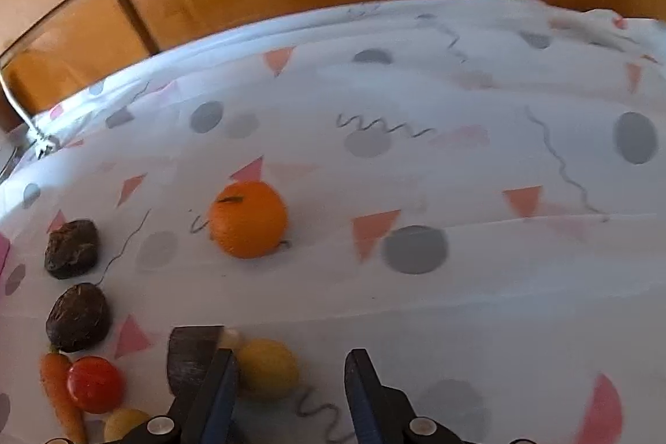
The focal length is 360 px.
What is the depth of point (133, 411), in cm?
13.0
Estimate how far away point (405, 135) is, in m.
0.199
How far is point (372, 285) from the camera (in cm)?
15.1
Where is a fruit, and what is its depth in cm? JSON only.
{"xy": [94, 383], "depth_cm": 13.9}
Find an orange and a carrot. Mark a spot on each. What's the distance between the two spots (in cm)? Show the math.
Orange: pixel (248, 218), depth ≈ 15.8 cm
Carrot: pixel (55, 365), depth ≈ 15.3 cm
Difference across the image ≈ 12.9 cm
Depth difference = 15.8 − 15.3 = 0.5 cm
Total distance = √(difference across the image² + depth difference²) = √(12.9² + 0.5²) = 12.9 cm
